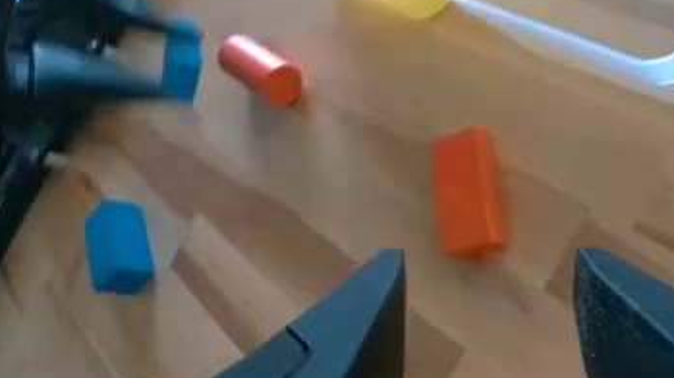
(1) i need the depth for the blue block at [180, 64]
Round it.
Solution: approx. 33 cm
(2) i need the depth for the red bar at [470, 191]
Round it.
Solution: approx. 30 cm
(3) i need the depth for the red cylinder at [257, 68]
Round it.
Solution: approx. 41 cm
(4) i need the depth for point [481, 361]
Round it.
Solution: approx. 29 cm
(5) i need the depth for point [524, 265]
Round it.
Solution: approx. 29 cm
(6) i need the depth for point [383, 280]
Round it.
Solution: approx. 9 cm
